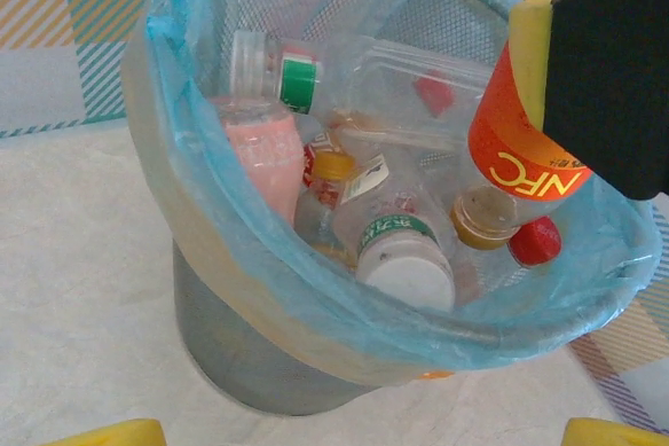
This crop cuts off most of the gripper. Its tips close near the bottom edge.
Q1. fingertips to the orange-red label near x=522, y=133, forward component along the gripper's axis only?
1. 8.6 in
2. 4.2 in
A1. 2

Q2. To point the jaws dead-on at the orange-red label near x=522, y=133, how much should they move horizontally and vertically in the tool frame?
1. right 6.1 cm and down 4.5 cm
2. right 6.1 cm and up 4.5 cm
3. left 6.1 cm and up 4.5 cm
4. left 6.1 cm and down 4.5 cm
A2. 2

